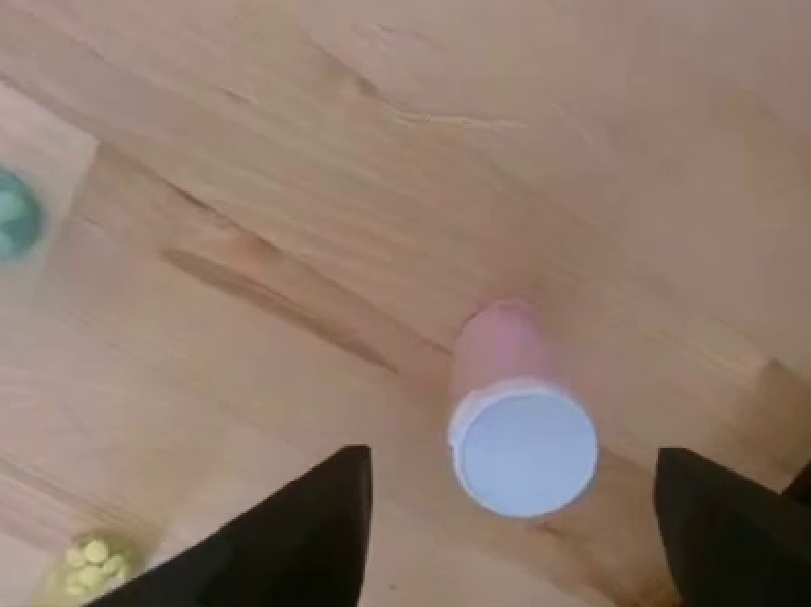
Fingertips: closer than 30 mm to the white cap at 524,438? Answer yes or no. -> Yes.
